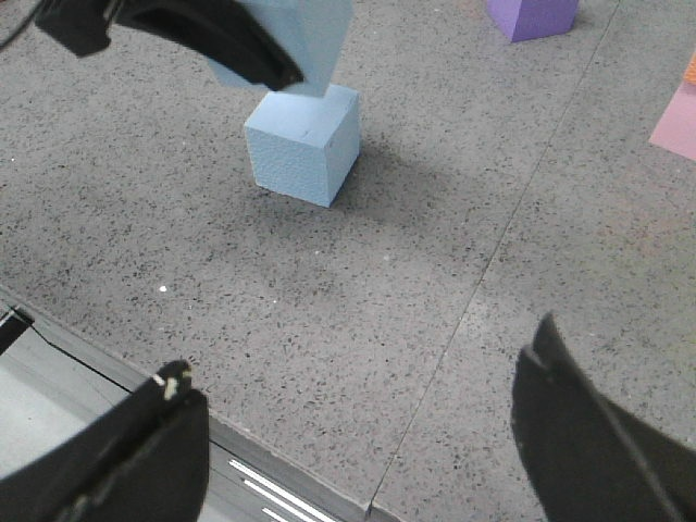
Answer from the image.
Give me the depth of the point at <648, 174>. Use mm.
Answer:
403mm
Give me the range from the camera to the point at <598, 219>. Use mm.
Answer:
379mm
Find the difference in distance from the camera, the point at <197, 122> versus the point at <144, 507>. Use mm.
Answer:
355mm
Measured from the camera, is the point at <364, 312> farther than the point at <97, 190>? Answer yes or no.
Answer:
No
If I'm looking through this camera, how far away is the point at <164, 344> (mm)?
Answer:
326mm
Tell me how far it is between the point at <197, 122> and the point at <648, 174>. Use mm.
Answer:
353mm
